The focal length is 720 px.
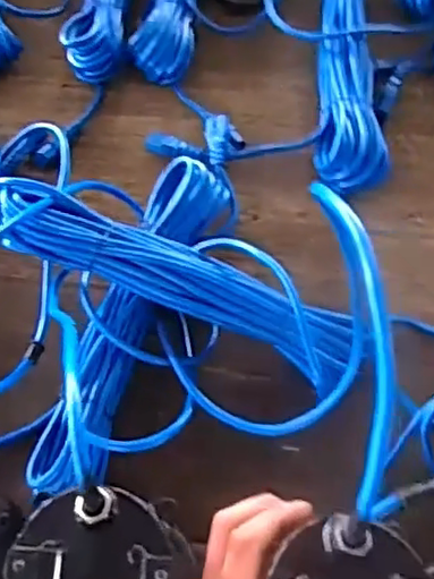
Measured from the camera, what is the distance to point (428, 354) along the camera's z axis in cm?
68.4

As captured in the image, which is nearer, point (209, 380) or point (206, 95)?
point (209, 380)

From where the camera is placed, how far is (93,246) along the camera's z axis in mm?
612

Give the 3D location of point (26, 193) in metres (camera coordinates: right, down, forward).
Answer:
(-0.166, -0.083, 0.608)

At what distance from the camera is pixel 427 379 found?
0.685m

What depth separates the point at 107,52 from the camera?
0.782m

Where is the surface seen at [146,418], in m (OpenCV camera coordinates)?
(-0.063, 0.113, 0.648)

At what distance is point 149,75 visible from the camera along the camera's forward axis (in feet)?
2.599

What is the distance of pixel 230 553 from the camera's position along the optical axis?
1.354 ft

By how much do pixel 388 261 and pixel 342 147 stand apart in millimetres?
130

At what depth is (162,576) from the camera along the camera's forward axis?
0.375 meters

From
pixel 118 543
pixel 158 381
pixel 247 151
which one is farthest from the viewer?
pixel 247 151

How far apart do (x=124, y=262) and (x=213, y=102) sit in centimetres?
28.3

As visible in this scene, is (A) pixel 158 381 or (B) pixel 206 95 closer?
(A) pixel 158 381

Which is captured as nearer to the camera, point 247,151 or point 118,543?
point 118,543

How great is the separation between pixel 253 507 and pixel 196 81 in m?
0.541

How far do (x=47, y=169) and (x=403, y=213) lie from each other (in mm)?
390

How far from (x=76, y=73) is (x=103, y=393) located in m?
0.384

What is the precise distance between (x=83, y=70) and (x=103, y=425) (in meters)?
0.408

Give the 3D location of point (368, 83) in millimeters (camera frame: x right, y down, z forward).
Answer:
(166, -226, 783)

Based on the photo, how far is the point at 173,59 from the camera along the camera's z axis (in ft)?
2.630

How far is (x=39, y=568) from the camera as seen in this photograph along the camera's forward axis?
37.0 centimetres

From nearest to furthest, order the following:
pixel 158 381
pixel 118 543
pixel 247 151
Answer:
pixel 118 543, pixel 158 381, pixel 247 151
